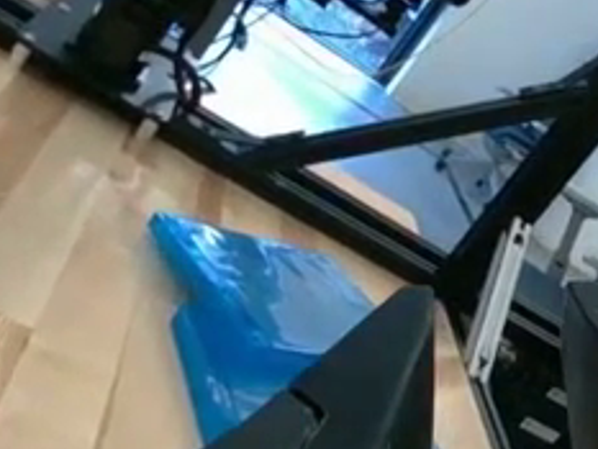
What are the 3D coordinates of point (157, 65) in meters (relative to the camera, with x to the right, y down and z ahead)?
(-0.115, -0.133, 0.714)

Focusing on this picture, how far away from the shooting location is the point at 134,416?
415 millimetres

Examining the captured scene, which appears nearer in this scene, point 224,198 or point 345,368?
point 345,368

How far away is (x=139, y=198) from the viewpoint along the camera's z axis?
0.59 metres

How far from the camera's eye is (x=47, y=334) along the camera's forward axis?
16.88 inches

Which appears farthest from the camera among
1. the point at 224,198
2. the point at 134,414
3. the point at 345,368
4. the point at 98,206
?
the point at 224,198

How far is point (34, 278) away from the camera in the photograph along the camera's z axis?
46.0 cm

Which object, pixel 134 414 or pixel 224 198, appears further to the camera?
pixel 224 198

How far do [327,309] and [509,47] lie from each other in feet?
12.81

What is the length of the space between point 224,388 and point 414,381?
0.39 meters

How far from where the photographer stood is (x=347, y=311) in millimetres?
595

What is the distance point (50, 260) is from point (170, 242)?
8.4 cm

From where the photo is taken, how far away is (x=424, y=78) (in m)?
4.26

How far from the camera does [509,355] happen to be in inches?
31.69

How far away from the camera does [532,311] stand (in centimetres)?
84.1

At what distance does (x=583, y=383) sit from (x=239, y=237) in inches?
20.00

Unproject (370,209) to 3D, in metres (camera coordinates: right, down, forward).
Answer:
(0.071, -0.015, 0.799)

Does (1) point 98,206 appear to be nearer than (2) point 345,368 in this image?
No

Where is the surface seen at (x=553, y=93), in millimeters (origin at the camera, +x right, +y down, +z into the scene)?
(219, -113, 690)

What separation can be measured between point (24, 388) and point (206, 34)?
370mm

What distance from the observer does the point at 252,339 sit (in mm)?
486

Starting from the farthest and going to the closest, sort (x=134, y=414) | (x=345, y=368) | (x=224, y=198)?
(x=224, y=198), (x=134, y=414), (x=345, y=368)

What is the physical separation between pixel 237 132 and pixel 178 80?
6.7 cm
